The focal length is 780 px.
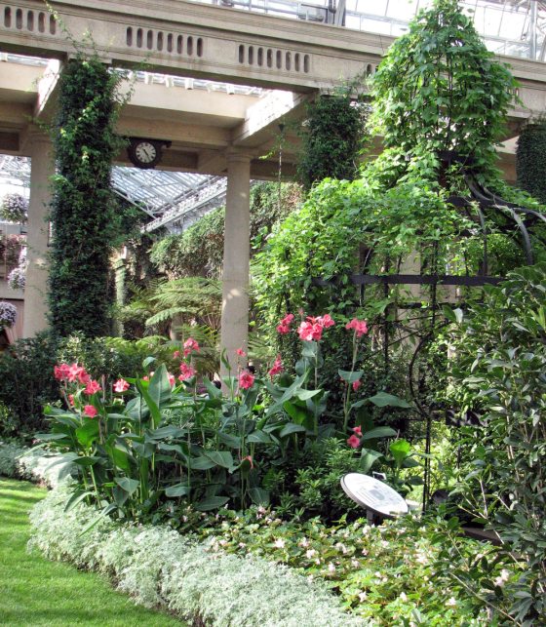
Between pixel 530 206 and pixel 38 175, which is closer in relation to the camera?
pixel 530 206

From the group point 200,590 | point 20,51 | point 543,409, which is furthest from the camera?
point 20,51

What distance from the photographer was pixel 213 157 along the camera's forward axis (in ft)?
46.2

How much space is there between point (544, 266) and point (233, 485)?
271 cm

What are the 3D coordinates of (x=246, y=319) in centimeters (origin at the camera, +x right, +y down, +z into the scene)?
(-44, 10, 1296)

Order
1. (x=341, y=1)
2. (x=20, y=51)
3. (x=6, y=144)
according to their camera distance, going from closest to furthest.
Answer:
(x=20, y=51), (x=341, y=1), (x=6, y=144)

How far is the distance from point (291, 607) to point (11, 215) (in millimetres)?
24666

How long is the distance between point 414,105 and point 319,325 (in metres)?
1.55

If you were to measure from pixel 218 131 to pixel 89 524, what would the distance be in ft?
32.0

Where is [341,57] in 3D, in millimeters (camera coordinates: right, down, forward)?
(898, -3349, 10242)

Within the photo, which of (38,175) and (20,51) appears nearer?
(20,51)

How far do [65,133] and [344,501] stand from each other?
6.34 meters

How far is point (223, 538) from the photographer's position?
4.12m

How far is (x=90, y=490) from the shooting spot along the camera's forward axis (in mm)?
4879

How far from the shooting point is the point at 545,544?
2.28 metres

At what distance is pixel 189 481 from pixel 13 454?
3798 mm

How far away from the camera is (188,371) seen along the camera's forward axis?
5102 mm

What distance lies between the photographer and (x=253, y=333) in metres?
15.5

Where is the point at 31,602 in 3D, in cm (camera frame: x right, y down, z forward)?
(-119, 142, 386)

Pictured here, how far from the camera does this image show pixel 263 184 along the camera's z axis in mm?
18969

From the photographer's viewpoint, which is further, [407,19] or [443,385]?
[407,19]

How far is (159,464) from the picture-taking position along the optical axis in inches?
187

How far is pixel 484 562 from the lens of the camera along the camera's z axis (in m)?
2.49
